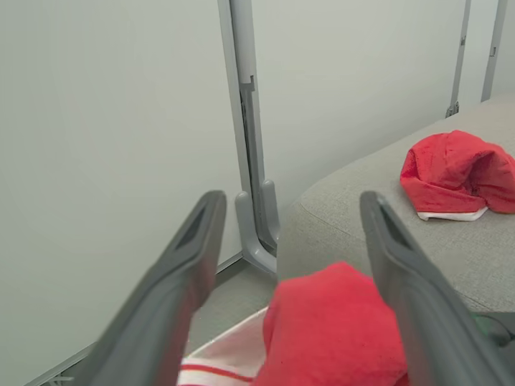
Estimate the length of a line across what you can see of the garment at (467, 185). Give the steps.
Real size ~ 12.2 cm
Endpoints: (458, 131), (473, 219)
Size in pixels = sqrt((473 - 458)**2 + (219 - 131)**2) = 89 px
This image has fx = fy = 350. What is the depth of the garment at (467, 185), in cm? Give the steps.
Depth = focal length * real size / size in pixels = 350 * 12.2 / 89 = 48.0 cm
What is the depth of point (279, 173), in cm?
89.7
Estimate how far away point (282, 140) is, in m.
0.871
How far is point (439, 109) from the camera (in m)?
1.434
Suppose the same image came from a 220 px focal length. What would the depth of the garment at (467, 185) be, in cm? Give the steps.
Depth = focal length * real size / size in pixels = 220 * 12.2 / 89 = 30.2 cm
